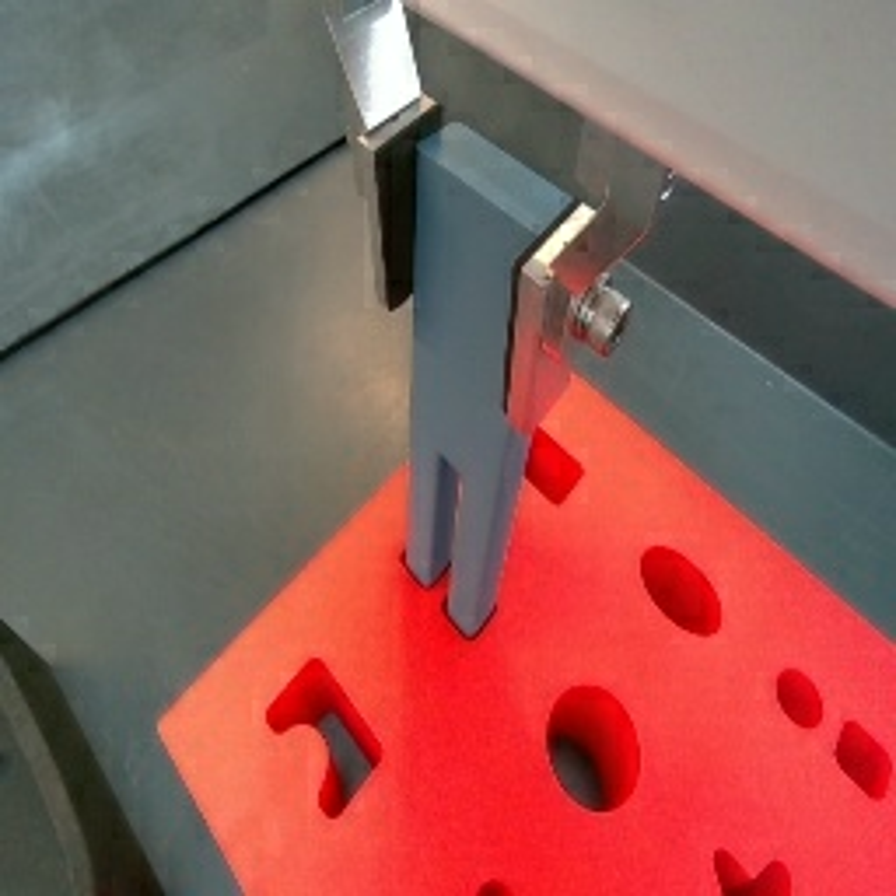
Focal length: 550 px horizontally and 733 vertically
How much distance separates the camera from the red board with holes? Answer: The red board with holes has a depth from the camera of 21.3cm.
